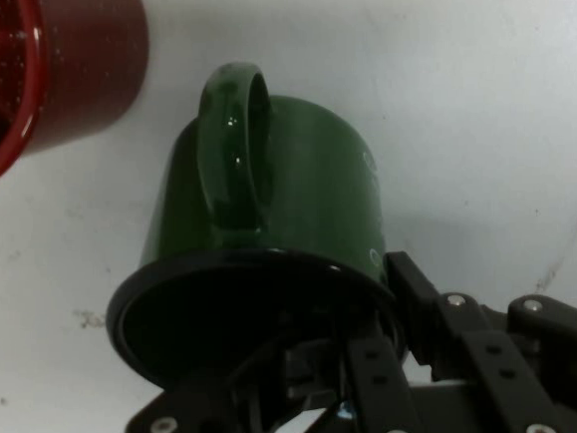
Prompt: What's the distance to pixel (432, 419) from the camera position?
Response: 10.7 cm

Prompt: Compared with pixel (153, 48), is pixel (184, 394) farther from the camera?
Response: nope

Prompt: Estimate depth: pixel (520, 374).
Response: 11.0 cm

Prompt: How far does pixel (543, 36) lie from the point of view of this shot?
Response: 22.1 cm

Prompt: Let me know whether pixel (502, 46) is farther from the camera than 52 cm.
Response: nope

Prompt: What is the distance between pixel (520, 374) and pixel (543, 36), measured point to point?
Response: 15.4 cm

